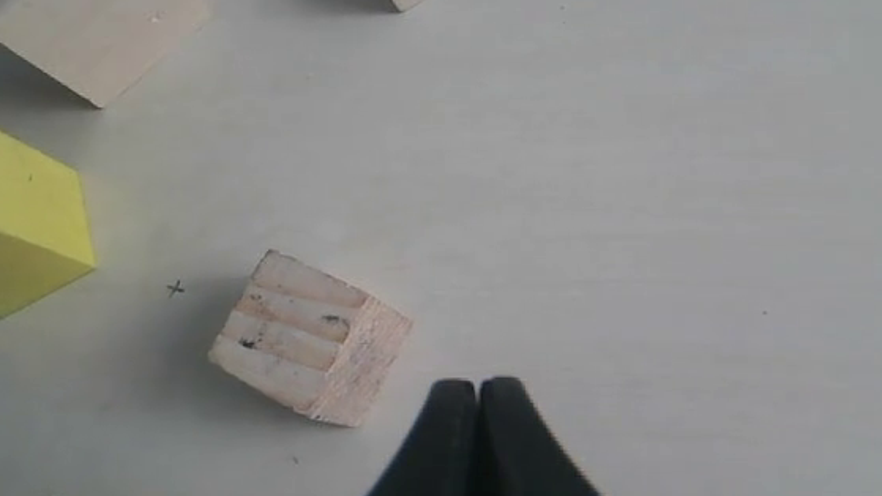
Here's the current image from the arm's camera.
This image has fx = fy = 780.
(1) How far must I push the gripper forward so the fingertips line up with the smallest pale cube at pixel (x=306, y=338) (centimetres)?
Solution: 15.7 centimetres.
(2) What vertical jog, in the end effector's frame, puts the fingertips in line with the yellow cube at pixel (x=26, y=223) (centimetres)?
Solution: Shift 5.1 centimetres down.
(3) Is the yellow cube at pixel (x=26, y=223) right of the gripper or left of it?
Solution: Left!
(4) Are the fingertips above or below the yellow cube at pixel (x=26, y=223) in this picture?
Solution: In the picture, the fingertips are below the yellow cube at pixel (x=26, y=223).
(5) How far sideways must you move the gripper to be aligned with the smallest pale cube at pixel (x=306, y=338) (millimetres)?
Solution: 60 millimetres left or so.
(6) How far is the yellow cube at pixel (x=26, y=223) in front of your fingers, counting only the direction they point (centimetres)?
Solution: Around 23.4 centimetres to go.
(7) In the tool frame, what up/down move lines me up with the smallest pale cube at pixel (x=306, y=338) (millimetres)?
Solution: Move 69 millimetres down.
